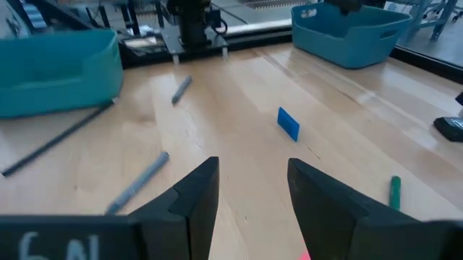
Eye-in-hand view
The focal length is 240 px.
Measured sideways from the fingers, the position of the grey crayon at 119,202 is 11.6 cm to the left.
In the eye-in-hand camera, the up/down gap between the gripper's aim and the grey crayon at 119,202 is 8.7 cm down.
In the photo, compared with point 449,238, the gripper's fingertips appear higher.
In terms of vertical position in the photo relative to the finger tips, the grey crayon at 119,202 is further down.
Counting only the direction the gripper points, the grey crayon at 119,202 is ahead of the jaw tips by 8.6 cm.
